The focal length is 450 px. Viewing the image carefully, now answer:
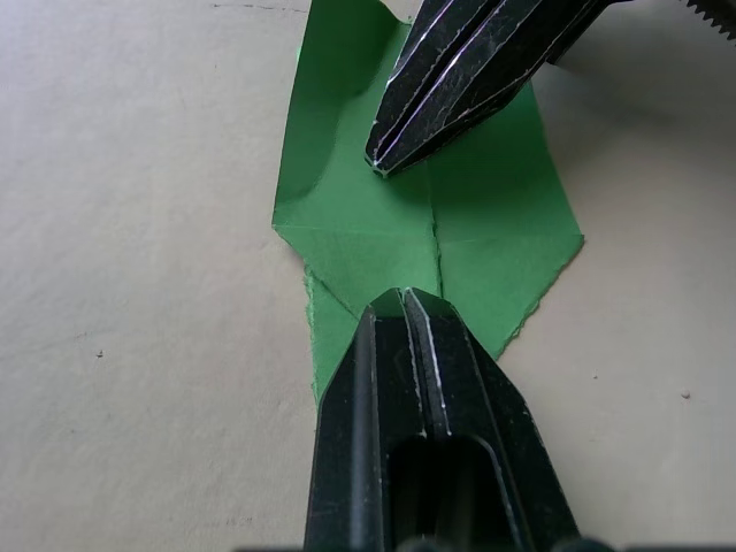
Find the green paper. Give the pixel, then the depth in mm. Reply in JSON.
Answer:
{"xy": [483, 219], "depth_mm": 114}

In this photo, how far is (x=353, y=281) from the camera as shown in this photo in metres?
0.106

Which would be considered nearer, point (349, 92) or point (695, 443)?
point (695, 443)

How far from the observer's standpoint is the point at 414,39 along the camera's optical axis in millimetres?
110

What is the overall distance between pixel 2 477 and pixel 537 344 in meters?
0.110

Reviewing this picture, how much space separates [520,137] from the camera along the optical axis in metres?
0.123

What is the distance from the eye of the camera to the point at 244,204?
0.373ft

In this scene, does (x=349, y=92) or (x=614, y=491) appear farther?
(x=349, y=92)

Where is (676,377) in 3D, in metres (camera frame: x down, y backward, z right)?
(0.023, -0.099, 0.068)

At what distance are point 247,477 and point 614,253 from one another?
98 mm

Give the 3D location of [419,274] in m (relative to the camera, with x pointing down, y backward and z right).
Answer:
(0.000, -0.107, 0.012)

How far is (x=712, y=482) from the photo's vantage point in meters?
0.090

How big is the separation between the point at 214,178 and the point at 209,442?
0.064m

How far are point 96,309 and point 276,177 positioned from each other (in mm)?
53

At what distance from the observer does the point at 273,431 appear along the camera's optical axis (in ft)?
0.299

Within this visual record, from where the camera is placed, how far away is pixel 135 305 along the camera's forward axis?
102mm

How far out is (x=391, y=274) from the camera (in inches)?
4.21
